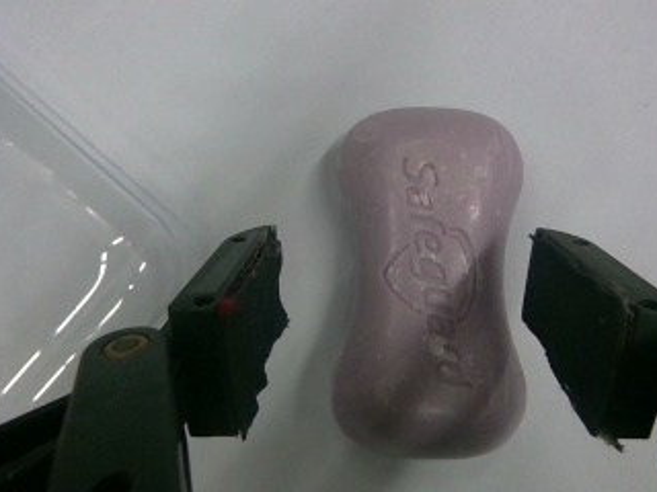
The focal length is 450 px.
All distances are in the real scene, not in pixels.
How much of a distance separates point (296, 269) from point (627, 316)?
0.094m

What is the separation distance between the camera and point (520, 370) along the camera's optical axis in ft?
0.361

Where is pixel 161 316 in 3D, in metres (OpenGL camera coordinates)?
(-0.052, -0.022, -0.142)

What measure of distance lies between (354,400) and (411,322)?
0.079 ft

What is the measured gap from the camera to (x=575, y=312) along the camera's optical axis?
78 millimetres

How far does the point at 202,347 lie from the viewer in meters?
0.071

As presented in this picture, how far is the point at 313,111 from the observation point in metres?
0.146

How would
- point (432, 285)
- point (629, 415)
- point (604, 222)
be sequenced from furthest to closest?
point (604, 222) → point (432, 285) → point (629, 415)

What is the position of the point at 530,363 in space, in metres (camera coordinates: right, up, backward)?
(0.062, -0.036, -0.131)

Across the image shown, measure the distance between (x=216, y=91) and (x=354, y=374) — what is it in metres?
0.102

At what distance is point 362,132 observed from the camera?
11.9cm

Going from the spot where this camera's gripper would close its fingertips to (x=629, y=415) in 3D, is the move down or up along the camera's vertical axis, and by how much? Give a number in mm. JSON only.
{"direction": "down", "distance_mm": 21}

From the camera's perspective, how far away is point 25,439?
0.064m

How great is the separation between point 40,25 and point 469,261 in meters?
0.163

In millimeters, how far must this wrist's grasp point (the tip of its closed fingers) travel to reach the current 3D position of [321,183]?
47

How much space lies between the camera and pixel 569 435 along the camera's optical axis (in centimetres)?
12.8

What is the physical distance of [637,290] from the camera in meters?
0.069

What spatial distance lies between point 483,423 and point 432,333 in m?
0.025

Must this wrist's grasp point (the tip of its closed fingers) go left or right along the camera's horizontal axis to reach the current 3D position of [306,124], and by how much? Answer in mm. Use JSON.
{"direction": "left", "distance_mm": 26}

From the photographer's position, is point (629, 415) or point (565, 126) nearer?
point (629, 415)

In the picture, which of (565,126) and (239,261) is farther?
(565,126)

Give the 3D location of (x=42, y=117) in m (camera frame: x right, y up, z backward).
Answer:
(-0.095, 0.043, -0.154)

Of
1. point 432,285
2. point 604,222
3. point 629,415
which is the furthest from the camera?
point 604,222

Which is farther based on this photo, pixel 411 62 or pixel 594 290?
pixel 411 62

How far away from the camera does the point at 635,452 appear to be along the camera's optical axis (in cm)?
12.6

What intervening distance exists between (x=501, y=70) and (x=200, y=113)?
0.330ft

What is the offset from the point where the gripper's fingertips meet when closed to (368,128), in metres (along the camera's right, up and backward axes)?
(-0.008, 0.038, -0.007)
